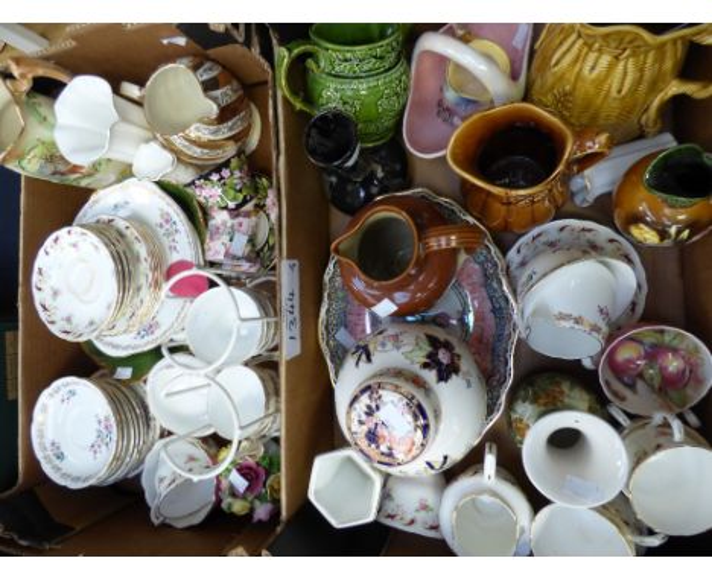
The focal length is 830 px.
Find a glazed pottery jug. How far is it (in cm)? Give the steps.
Pixel: (519, 165)
Opposite edges: (461, 177), (609, 143)
Apparent size = √((609 - 461)² + (177 - 143)²) = 152 px
Real size ≈ 14.1 cm
Distance from the camera = focal length · real size / apparent size = 830 · 14.1 / 152 = 77.0 cm
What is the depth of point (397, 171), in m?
0.854
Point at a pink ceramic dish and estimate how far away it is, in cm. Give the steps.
Pixel: (432, 81)
Opposite edges: (403, 139), (531, 25)
Apparent size = √((531 - 403)² + (139 - 25)²) = 171 px
Real size ≈ 17.7 cm
Distance from the camera = focal length · real size / apparent size = 830 · 17.7 / 171 = 85.9 cm
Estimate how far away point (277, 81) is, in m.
0.782
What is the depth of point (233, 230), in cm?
86.0
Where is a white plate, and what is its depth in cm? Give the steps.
Pixel: (171, 244)
Opposite edges: (142, 181), (154, 346)
Apparent size = √((154 - 142)² + (346 - 181)²) = 165 px
Real size ≈ 18.2 cm
Distance from the camera = focal length · real size / apparent size = 830 · 18.2 / 165 = 91.6 cm
